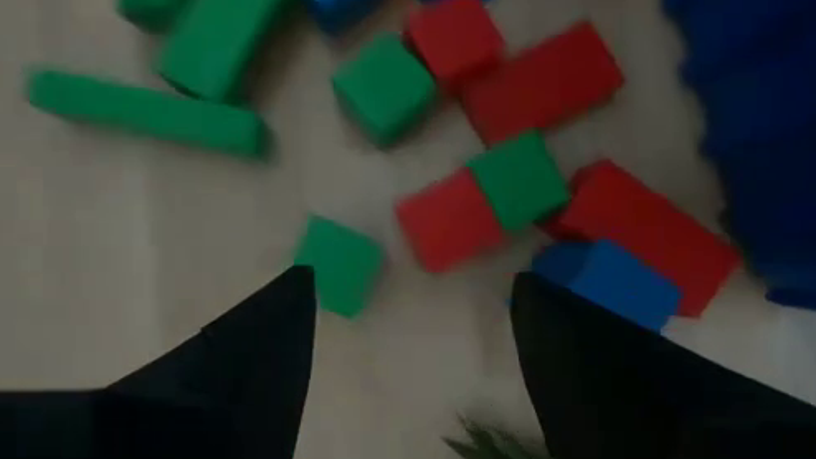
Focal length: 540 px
Slicing the image top to bottom at a point between the small green block @ (x=336, y=264) and the blue block @ (x=625, y=286), would the blue block @ (x=625, y=286) be in the right or left half?
right
If the camera pans left, will the blue block @ (x=625, y=286) drift toward the middle of the frame?
no
